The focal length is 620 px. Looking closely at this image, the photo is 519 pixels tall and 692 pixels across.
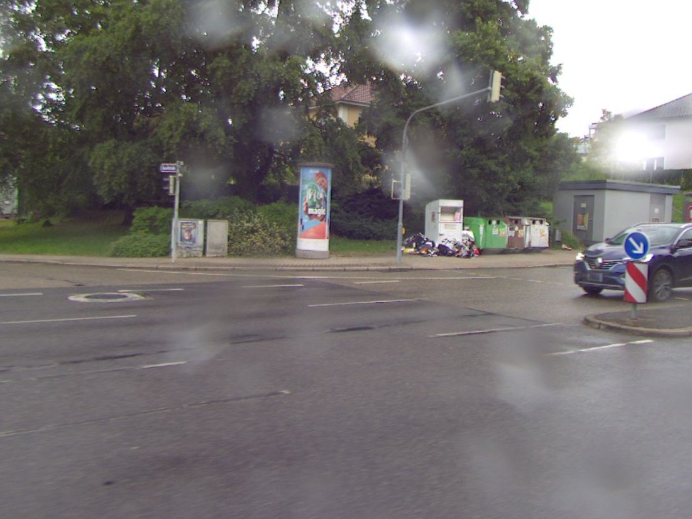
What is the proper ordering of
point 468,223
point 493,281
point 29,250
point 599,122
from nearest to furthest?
point 493,281 → point 29,250 → point 468,223 → point 599,122

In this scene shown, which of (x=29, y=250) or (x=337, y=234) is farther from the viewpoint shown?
(x=337, y=234)

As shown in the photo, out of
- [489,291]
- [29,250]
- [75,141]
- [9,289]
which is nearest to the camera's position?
[9,289]

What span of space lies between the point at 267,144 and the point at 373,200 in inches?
309

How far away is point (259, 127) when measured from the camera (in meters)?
23.1

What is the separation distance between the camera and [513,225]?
89.2 ft

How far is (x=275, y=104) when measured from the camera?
73.1 feet

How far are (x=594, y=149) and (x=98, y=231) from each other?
148ft

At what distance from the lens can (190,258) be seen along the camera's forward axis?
20.6 meters

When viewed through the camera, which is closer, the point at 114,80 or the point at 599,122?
the point at 114,80

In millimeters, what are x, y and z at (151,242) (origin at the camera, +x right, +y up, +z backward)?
(-7320, 635, -22969)

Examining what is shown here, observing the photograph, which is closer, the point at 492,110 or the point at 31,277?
the point at 31,277

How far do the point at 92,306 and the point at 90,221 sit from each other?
27.2 meters

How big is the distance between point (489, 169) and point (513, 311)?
18873mm

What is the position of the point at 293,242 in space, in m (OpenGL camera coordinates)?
(-2.07, 0.65, -24.43)

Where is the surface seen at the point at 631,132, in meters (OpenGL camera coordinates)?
(26.74, 11.51, -58.45)

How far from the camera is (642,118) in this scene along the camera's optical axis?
57587 mm

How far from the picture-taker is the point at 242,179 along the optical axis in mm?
27164

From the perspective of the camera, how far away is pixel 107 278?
1499 centimetres

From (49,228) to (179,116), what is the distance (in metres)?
15.4

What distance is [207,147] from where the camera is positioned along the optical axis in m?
24.5

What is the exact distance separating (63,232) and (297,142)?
564 inches

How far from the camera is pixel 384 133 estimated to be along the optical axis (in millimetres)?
27873
